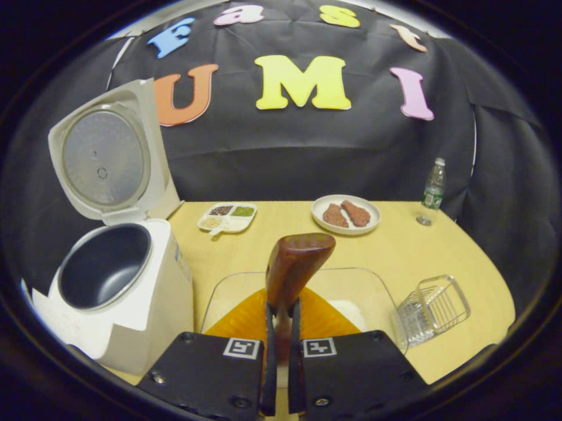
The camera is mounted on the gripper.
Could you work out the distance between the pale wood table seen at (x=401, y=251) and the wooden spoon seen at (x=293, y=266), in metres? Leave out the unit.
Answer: 0.419
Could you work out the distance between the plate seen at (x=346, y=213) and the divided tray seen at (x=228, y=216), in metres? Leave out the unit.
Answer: 0.363
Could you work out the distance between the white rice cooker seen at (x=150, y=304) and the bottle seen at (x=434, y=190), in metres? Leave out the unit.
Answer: 0.654
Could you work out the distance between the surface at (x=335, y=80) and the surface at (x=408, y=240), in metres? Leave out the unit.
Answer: 0.693
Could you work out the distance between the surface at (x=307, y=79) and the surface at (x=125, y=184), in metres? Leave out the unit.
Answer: 0.717
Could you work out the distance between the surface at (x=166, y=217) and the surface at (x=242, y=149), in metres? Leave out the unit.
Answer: 0.396
